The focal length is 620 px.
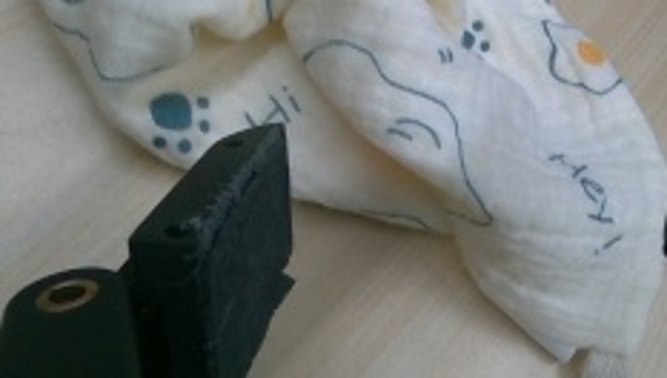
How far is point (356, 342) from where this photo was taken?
0.158 meters

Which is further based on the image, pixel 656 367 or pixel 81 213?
pixel 656 367

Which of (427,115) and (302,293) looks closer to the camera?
(427,115)

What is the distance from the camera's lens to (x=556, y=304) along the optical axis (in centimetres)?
15.3

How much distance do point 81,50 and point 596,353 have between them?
0.151 m

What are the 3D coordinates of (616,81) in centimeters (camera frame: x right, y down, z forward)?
(8.3, -3.1, 17.1)

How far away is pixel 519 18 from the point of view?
0.582 ft

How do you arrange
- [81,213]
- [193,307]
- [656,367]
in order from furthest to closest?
[656,367]
[81,213]
[193,307]

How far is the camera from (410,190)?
0.152m

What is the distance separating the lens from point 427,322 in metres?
0.164

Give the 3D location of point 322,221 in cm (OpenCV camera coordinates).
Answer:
(-0.2, 0.8, 16.3)

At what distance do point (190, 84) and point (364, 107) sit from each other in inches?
1.78

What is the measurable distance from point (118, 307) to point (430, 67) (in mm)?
83

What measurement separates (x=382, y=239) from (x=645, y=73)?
0.122 meters

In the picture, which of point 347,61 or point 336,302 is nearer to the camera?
point 347,61

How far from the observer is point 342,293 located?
0.160m

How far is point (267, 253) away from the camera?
91 millimetres

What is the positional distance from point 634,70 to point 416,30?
0.395ft

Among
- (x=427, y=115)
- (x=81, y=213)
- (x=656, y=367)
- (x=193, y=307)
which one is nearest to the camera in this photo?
(x=193, y=307)

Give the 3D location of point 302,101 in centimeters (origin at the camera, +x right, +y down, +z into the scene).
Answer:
(-0.7, -2.1, 15.3)

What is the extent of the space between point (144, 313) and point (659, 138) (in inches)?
7.44

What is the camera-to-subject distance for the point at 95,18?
13.9cm

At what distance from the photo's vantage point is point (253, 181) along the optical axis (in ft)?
0.281
